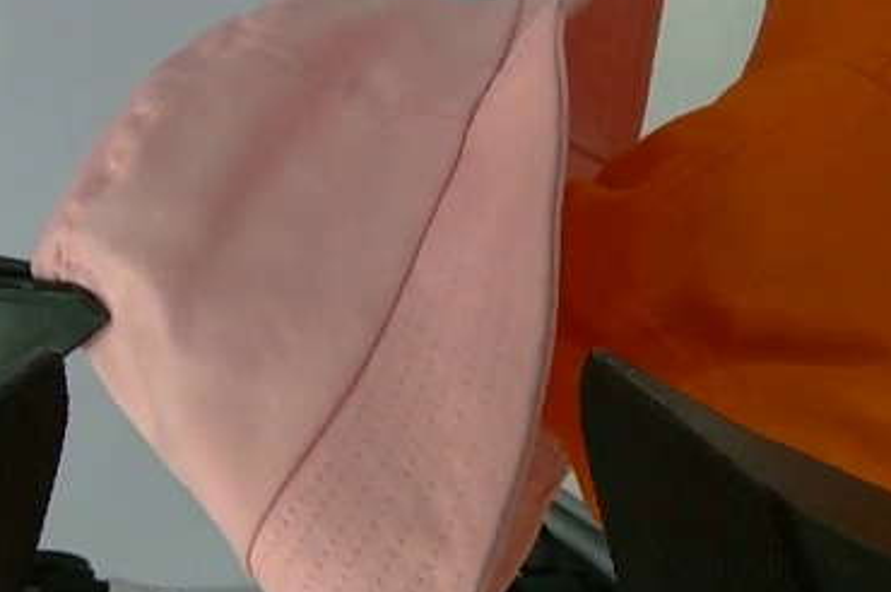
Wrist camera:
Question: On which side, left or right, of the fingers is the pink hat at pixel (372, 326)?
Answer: Right

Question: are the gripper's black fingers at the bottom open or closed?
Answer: Open, with a wide gap

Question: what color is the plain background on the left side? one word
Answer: Gray

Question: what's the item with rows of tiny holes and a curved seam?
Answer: It looks like a pink fabric hat.

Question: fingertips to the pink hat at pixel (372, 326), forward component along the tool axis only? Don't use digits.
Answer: Two inches

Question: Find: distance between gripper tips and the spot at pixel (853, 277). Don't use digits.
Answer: Five inches

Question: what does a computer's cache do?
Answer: It keeps frequently used data close at hand so it can be read faster.

